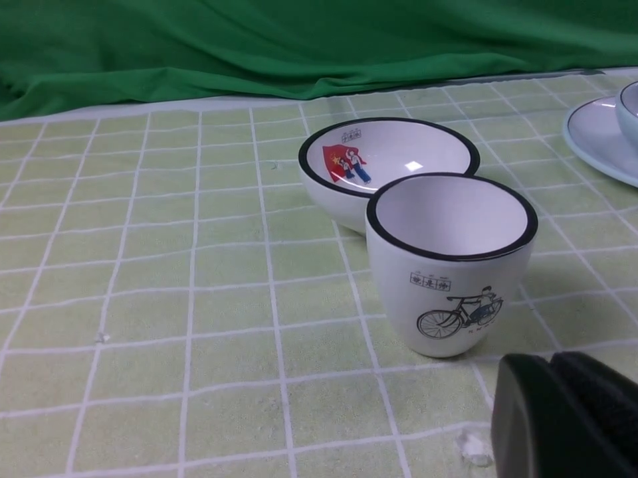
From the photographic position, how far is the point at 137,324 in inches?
13.22

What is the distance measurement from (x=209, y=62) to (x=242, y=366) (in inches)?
14.85

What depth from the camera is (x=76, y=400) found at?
0.294 meters

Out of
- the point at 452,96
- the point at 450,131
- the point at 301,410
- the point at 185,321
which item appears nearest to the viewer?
the point at 301,410

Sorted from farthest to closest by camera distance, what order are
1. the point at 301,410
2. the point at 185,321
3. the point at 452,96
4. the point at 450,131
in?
the point at 452,96, the point at 450,131, the point at 185,321, the point at 301,410

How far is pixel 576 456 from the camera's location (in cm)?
8.8

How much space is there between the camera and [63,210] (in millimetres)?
434

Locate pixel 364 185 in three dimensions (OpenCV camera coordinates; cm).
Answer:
(3.2, -3.7, 42.1)

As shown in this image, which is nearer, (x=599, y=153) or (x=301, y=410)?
(x=301, y=410)

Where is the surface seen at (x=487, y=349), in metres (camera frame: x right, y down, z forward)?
(0.088, 0.058, 0.314)

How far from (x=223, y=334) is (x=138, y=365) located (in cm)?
4.7

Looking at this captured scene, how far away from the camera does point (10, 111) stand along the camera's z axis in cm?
56.6

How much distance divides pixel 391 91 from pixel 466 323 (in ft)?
1.205

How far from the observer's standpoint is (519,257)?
0.847ft

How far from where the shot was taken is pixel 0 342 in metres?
0.327

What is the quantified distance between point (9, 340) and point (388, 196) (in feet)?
0.723

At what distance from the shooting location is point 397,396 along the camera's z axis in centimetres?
29.1

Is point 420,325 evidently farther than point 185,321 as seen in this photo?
No

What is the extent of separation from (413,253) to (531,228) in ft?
0.177

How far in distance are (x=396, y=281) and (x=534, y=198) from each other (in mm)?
201

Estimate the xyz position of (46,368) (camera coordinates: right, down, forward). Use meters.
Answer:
(-0.141, 0.068, 0.311)

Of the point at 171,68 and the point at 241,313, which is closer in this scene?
the point at 241,313

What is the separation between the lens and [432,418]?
0.919 feet
